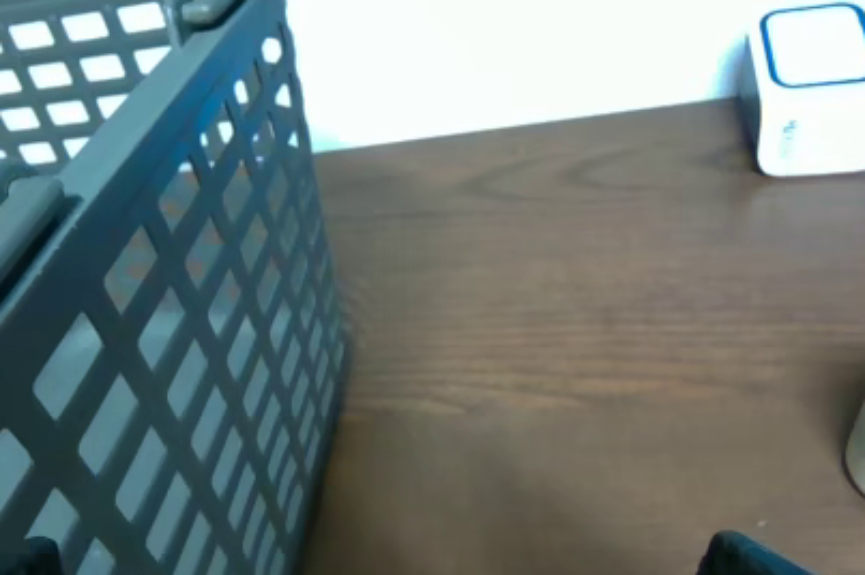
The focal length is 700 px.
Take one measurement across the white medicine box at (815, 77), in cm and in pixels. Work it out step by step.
Actual span ≈ 12.9 cm
Edges: (807, 6), (827, 172)
Apparent span = √((827 − 807)² + (172 − 6)²) = 167 px
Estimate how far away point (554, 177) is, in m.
0.582
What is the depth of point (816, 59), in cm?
50.1
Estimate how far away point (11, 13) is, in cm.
37.5
